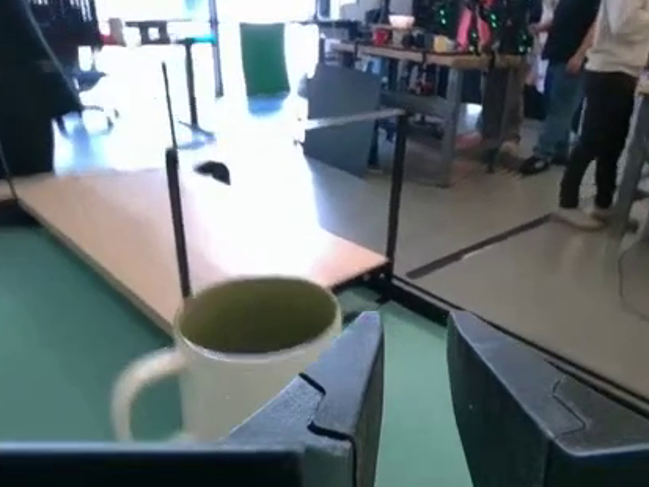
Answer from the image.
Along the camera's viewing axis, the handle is 26.3 cm out.
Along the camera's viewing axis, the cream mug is 33.3 cm out.
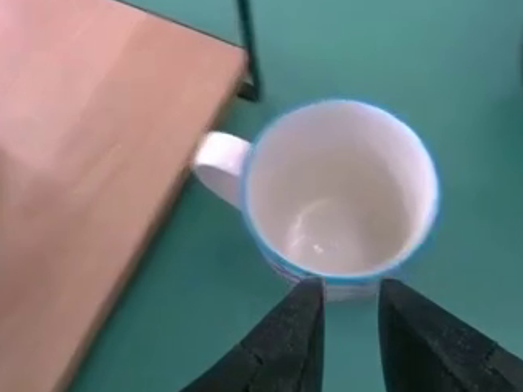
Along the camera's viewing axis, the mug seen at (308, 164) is 25.1 cm out.
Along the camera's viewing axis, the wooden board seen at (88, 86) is 30.5 cm out.
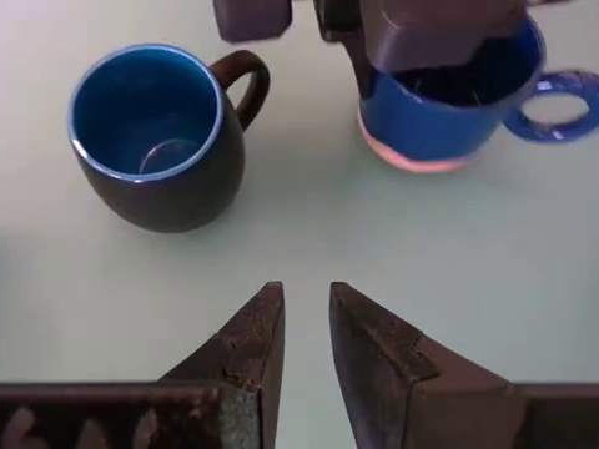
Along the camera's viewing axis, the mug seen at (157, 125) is 29.0 cm out.
